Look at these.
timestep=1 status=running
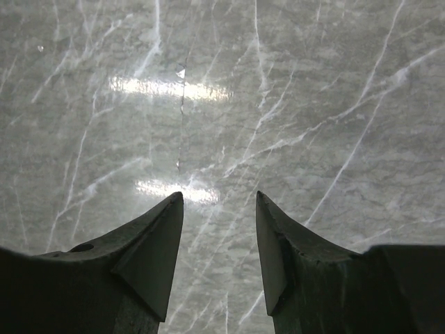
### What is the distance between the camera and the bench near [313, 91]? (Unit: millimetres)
~295 millimetres

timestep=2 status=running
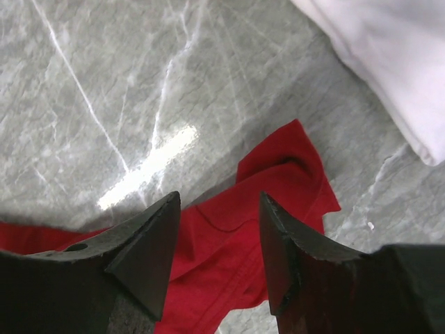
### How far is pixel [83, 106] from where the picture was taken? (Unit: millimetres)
~220 millimetres

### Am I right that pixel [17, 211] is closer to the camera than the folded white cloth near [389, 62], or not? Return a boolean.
False

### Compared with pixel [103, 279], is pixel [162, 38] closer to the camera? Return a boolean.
False

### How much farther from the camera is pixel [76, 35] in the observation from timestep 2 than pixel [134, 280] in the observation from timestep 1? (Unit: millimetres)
131 millimetres

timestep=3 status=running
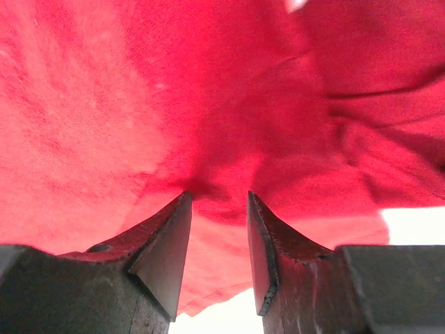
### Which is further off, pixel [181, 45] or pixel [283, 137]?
Pixel [283, 137]

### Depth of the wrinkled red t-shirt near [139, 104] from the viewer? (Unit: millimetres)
~121 millimetres

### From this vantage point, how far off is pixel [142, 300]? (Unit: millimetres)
~71 millimetres

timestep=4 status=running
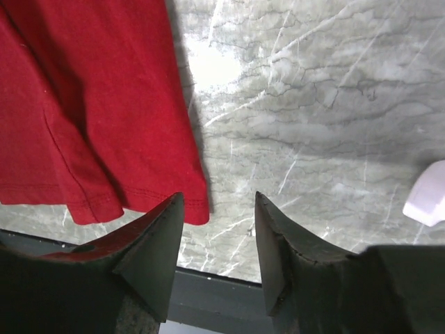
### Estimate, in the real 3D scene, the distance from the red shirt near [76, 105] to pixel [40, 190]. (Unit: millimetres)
~124 millimetres

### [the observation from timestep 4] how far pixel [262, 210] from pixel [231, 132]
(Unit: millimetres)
~74 millimetres

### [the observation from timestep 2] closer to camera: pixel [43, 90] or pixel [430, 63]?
Pixel [430, 63]

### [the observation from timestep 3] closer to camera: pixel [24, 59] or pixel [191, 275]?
Pixel [24, 59]

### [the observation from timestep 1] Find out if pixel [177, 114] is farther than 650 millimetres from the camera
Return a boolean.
False

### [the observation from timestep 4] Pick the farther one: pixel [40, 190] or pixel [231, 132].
Pixel [40, 190]

